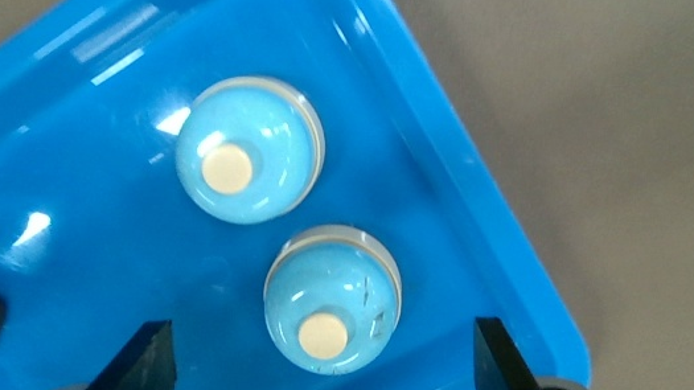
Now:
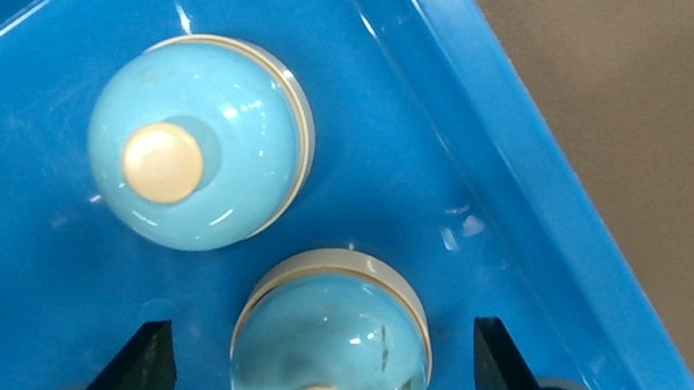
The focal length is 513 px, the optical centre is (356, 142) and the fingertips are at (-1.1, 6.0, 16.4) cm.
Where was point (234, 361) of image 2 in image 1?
[267, 298]
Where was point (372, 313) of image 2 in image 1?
[360, 269]
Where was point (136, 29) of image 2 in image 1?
[204, 70]
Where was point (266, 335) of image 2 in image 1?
[288, 280]
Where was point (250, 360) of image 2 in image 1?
[277, 297]
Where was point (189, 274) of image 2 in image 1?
[238, 239]
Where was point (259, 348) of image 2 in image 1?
[284, 289]
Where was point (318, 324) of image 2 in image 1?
[324, 275]
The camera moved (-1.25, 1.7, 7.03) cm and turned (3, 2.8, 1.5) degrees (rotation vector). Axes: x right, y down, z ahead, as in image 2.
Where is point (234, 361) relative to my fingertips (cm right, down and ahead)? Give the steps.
In image 1: (267, 298)
Lens distortion: small
Without the rotation = (267, 298) rotated by (-3, -2.8, -1.5) degrees = (244, 332)
Disparity in y = 332 − 361 = -29 px
Pixels from centre = 332 − 142 = 190 px
Depth = (focal length × move down − pixels from centre × move ahead) / disparity = (513 × 1.7 − 190 × 7.03) / (-29) = (872.1 − 1335.7) / (-29) = -463.6 / (-29) = 16.0 cm
Right of the camera = (x − centre x) × depth / focal length = (234 − 356) × 16.0 / 513 = -3.8 cm
Down from the camera = (y − centre y) × depth / focal length = (361 − 142) × 16.0 / 513 = 6.8 cm
Offset = (right, down, depth) − fingertips = (-3.8, 6.8, 16.0) − (-1.1, 6.0, 16.4) = (-2.7, 0.8, -0.4) cm
Between the fingers? maybe
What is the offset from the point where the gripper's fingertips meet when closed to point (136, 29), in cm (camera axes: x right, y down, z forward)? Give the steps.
In image 1: (204, 70)
Lens distortion: small
Without the rotation = (204, 70) rotated by (-3, -2.8, -1.5) degrees = (176, 101)
Disparity in y = 101 − 29 = 72 px
Pixels from centre = 101 − 142 = -41 px
Depth = (focal length × move down − pixels from centre × move ahead) / disparity = (513 × 1.7 − (-41) × 7.03) / 72 = (872.1 − (-288.23)) / 72 = 1160.33 / 72 = 16.1 cm
Right of the camera = (x − centre x) × depth / focal length = (136 − 356) × 16.1 / 513 = -6.9 cm
Down from the camera = (y − centre y) × depth / focal length = (29 − 142) × 16.1 / 513 = -3.5 cm
Offset = (right, down, depth) − fingertips = (-6.9, -3.5, 16.1) − (-1.1, 6.0, 16.4) = (-5.8, -9.5, -0.3) cm
Between the fingers? no
